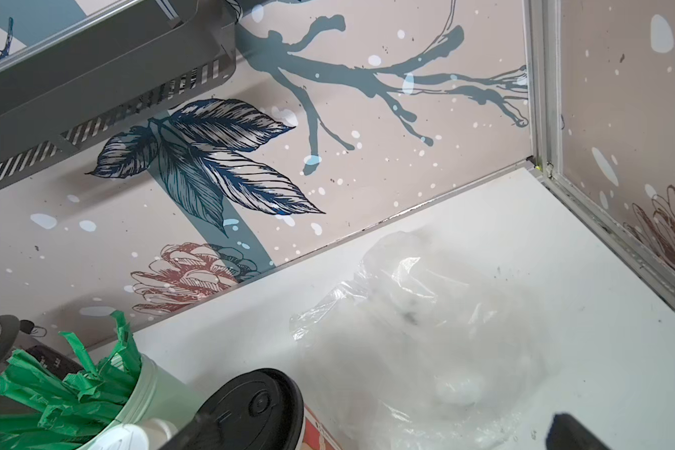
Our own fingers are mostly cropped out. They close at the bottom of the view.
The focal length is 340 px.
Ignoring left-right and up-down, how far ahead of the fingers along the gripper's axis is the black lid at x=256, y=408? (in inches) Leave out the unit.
4.1
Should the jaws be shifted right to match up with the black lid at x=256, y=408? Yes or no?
No
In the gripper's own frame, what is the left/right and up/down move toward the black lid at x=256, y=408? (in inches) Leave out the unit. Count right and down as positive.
-3.6, 4.9
